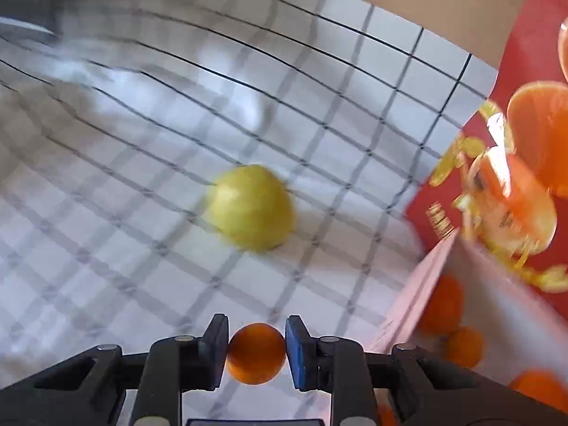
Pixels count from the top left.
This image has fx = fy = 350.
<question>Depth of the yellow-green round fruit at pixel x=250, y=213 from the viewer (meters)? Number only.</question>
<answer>0.231</answer>
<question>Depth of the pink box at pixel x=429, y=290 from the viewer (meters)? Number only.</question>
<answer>0.195</answer>
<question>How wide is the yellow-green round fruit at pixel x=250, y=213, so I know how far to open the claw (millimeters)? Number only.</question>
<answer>67</answer>
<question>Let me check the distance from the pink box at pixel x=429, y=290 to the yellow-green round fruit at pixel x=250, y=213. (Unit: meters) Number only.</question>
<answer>0.127</answer>
